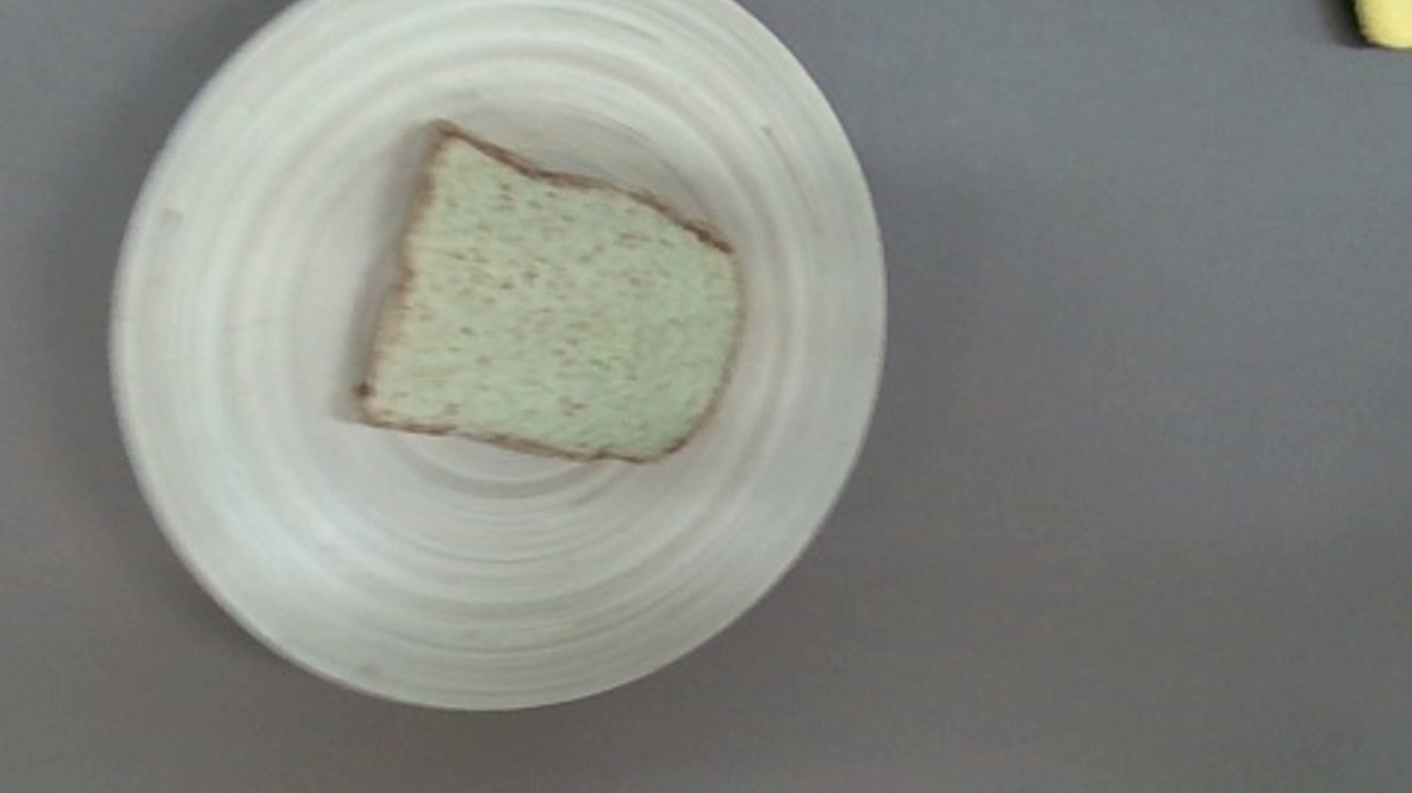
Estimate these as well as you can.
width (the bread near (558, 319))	0.139 m
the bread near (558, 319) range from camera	0.450 m
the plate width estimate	0.301 m
